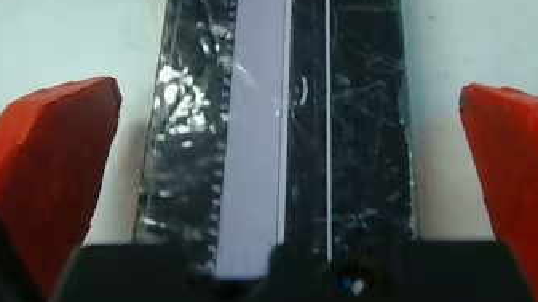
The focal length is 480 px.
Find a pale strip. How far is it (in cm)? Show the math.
Position in the image: (256, 88)
Edges: (229, 100), (288, 105)
Apparent size = √((288 − 229)² + (105 − 100)²) = 59 px
Physical size ≈ 1.3 cm
Depth = focal length × physical size / apparent size = 480 × 1.3 / 59 = 10.6 cm
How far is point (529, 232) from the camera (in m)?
0.090
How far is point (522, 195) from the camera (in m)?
0.092
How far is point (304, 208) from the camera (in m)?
0.095
